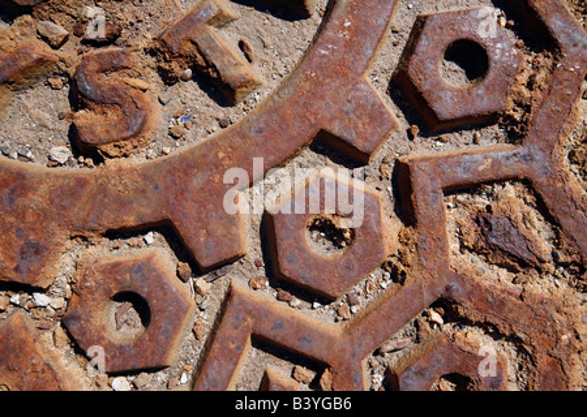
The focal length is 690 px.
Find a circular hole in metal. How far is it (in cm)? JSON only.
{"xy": [465, 64], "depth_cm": 26.3}
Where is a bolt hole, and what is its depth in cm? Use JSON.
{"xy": [128, 316], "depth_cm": 25.3}
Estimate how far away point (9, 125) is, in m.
0.257
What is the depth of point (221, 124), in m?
0.258
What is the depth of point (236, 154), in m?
0.250
